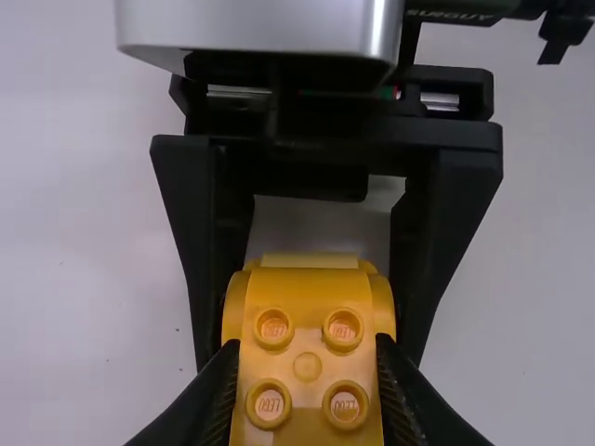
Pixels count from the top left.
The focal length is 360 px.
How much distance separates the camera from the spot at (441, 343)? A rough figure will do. Looks like 14 centimetres.
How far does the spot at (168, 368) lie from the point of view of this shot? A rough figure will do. Close to 13 centimetres.
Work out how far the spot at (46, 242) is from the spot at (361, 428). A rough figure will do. Just about 16 centimetres.
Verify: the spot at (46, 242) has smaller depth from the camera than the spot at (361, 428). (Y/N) N.
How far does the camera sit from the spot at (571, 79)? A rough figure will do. I'd say 23 centimetres.
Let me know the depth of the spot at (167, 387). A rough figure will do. It's 13 centimetres away.
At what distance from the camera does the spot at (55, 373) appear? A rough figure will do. 13 centimetres from the camera.
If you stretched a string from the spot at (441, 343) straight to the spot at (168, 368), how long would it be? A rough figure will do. Roughly 10 centimetres.
